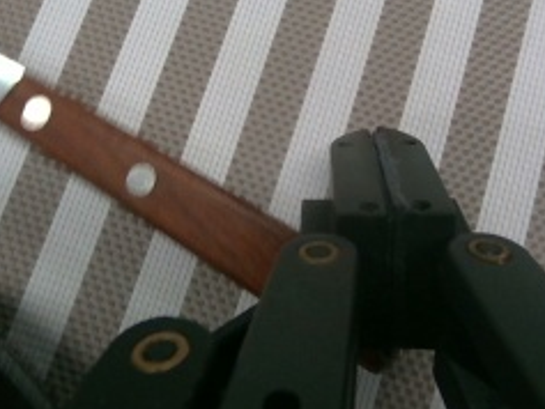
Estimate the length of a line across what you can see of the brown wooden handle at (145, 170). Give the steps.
Actual size: about 1.1 cm
Opposite edges: (125, 205), (157, 152)
Apparent size = sqrt((157 - 125)^2 + (205 - 152)^2) = 62 px
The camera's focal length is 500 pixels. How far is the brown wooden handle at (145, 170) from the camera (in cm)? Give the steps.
Depth = focal length * actual size / apparent size = 500 * 1.1 / 62 = 8.9 cm
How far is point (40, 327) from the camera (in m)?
0.11
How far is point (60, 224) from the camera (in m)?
0.11
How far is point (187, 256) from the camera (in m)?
0.11
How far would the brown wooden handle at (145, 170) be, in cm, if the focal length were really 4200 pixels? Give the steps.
Depth = focal length * actual size / apparent size = 4200 * 1.1 / 62 = 74.5 cm
